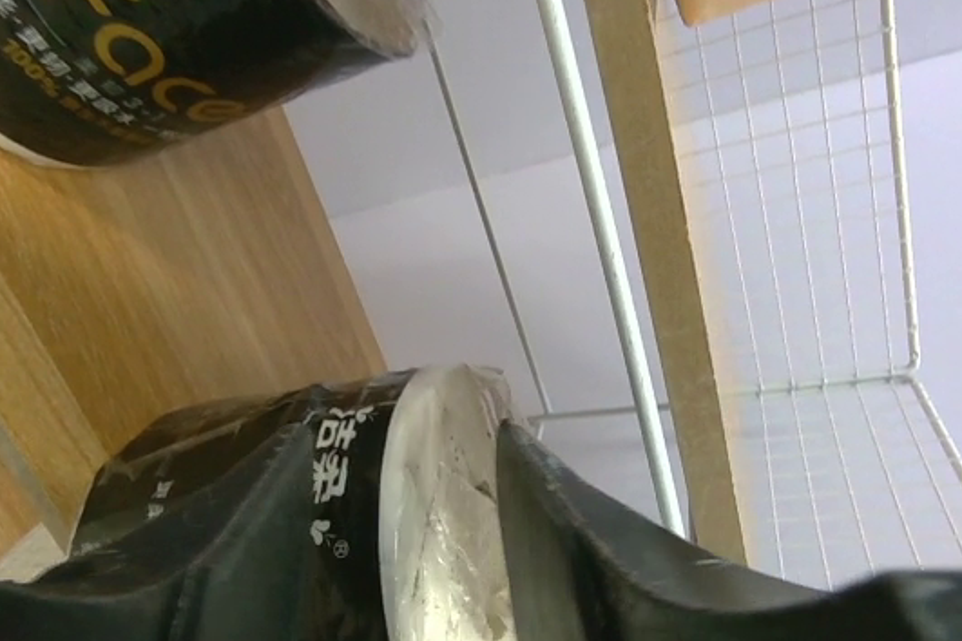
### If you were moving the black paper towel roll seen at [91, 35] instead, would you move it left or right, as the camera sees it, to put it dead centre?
Right.

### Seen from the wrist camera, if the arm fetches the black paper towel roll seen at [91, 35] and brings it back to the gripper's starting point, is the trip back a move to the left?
No.

